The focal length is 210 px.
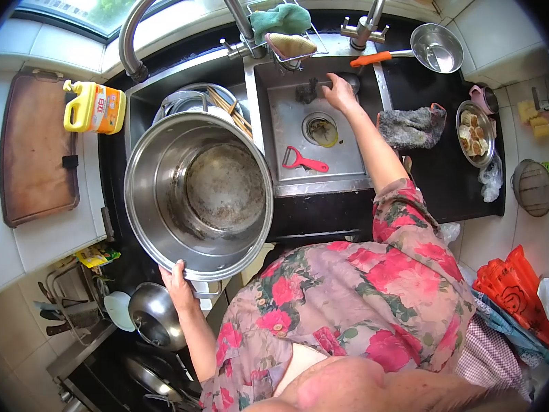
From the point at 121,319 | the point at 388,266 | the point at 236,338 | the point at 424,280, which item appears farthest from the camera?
the point at 121,319

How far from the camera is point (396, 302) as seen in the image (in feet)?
0.55

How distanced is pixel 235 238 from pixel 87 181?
509 millimetres

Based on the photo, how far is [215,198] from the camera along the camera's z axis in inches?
20.19

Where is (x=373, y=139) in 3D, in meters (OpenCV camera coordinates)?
(0.190, -0.128, 0.360)

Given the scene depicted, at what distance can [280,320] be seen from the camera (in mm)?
260

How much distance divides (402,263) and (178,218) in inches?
19.00

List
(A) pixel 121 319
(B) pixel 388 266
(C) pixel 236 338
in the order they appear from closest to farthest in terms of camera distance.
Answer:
(B) pixel 388 266
(C) pixel 236 338
(A) pixel 121 319

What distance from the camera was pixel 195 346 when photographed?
0.34 meters

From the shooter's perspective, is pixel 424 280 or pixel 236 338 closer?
pixel 424 280

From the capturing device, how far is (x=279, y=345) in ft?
0.73

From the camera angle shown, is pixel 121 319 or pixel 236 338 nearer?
pixel 236 338

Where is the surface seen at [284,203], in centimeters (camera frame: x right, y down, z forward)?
(2.5, -0.7, 50.4)

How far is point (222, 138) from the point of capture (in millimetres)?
469

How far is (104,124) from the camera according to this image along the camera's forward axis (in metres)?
0.43

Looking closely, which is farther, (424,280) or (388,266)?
(388,266)

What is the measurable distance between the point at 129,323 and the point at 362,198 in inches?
37.44

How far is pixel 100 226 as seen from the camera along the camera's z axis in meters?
0.51

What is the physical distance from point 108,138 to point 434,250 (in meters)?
0.85

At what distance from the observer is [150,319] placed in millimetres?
586

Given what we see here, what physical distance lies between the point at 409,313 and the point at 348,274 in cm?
9.1

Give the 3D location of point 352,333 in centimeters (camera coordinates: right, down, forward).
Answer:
(7.2, 11.4, 15.7)

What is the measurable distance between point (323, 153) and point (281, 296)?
1.579ft
